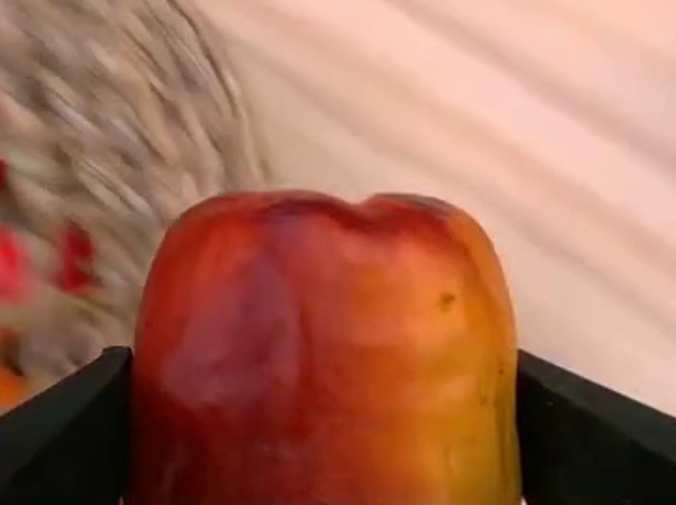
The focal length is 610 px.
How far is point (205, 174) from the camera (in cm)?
29.0
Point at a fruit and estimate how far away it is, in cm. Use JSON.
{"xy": [326, 489], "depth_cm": 8.2}
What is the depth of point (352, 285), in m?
0.08
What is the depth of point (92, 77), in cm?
31.2
